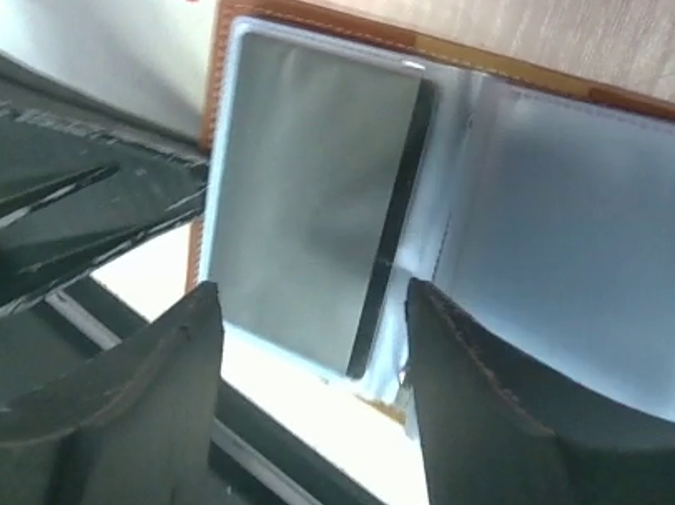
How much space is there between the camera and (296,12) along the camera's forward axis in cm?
17.5

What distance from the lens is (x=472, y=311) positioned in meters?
0.17

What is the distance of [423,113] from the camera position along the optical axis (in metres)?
0.16

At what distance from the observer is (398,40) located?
0.16 m

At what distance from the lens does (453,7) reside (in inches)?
5.95

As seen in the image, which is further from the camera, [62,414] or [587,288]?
[587,288]

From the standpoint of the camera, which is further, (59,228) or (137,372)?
(59,228)

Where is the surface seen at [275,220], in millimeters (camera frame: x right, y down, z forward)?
(-18, -9, 183)

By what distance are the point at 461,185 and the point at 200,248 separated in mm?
96

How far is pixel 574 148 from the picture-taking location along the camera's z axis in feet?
0.47

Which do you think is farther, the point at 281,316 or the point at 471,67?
the point at 281,316

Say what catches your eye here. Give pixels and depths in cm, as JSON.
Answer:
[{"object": "grey card", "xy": [303, 201], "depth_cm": 17.8}]

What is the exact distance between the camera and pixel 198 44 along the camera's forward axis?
19.8 centimetres

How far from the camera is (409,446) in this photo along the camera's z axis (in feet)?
0.63

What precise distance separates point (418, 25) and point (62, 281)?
0.12 meters

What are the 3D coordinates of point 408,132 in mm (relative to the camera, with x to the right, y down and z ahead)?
(18, -30, 163)

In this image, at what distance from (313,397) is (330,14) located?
0.12 m

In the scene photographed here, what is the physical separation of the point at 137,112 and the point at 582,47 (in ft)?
0.49
